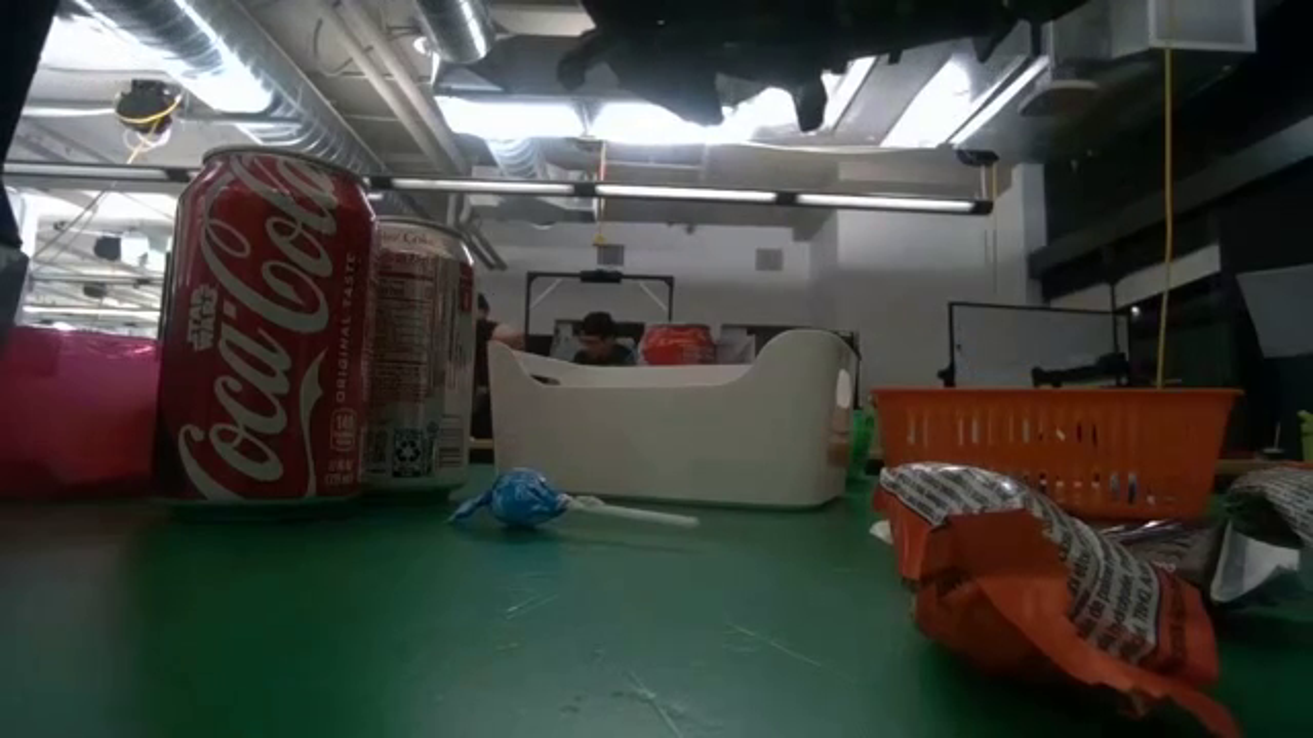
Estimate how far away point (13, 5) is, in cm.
38.7
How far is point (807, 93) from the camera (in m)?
0.561
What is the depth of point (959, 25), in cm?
48.7
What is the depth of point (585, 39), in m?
0.508
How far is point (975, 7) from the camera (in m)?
0.477
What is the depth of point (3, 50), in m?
0.387
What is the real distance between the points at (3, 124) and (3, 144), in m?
0.012
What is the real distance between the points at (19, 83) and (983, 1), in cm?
62.5
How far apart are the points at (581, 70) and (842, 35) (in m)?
0.191
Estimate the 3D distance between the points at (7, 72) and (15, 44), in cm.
1.8
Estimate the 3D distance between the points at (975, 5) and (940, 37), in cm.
2.9
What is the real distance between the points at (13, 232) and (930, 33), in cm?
61.6
